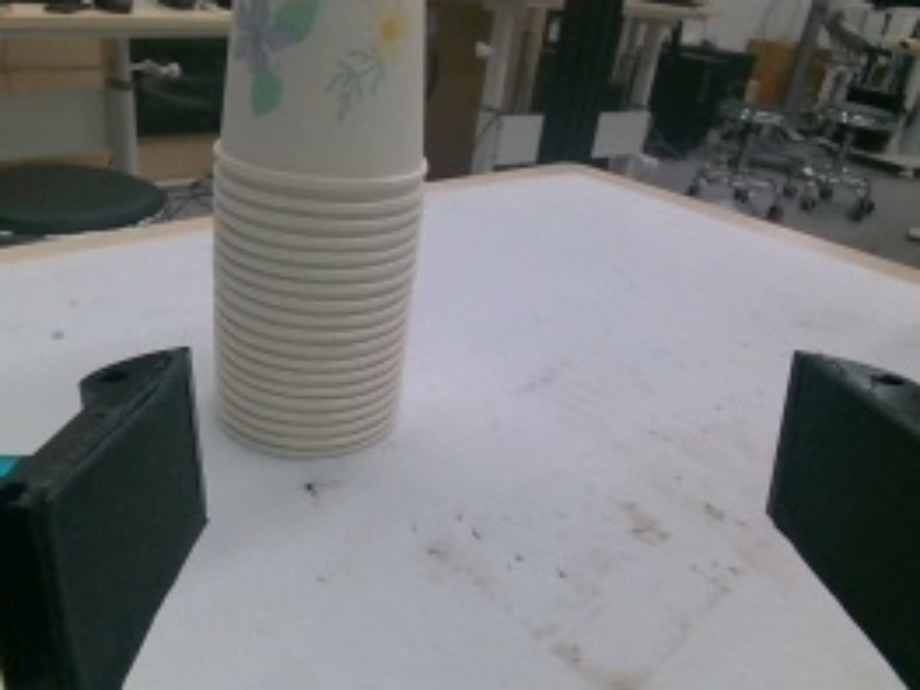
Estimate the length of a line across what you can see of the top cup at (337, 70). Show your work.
Actual size ≈ 5.8 cm
Endpoints: (230, 68), (422, 73)
Apparent size = sqrt((422 - 230)^2 + (73 - 68)^2) = 192 px
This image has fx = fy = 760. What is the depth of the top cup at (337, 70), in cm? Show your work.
Depth = focal length * actual size / apparent size = 760 * 5.8 / 192 = 23.0 cm
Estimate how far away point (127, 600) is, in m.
0.079
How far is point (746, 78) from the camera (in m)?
3.673
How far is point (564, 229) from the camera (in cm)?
55.7
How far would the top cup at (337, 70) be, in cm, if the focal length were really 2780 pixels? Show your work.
Depth = focal length * actual size / apparent size = 2780 * 5.8 / 192 = 84.0 cm
